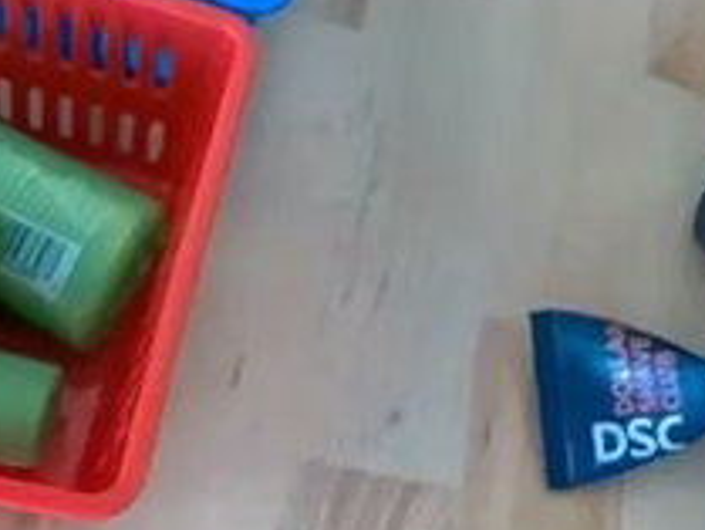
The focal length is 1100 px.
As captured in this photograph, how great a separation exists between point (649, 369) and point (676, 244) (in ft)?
0.19

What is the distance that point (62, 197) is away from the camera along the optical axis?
245mm

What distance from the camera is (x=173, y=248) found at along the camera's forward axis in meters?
0.22

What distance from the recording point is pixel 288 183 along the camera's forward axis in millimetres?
294

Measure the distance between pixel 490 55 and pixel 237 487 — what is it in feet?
0.48

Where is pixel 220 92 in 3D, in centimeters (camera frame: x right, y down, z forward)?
(-2.6, -3.5, 23.8)

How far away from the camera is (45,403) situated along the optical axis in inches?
9.05

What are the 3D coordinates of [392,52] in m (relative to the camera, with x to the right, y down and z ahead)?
(0.013, -0.059, 0.318)

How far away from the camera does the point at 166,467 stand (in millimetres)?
257

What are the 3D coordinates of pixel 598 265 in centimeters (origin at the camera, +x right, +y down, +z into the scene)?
(6.9, 0.0, 30.2)

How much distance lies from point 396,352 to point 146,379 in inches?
3.48

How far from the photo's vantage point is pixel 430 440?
27.1cm

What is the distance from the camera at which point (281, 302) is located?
0.28 meters

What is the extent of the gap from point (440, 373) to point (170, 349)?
0.09 meters

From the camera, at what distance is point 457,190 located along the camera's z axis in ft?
0.99

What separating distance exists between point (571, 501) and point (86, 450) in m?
0.12

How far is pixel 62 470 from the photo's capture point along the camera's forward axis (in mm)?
242
